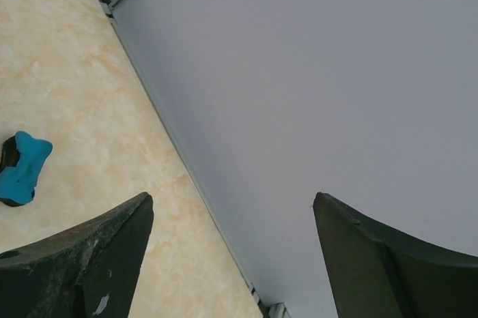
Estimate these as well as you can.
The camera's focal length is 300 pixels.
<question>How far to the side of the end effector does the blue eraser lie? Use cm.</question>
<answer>It's 21.5 cm to the left.</answer>
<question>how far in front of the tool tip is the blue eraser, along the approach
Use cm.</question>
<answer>I'd say 9.3 cm.</answer>
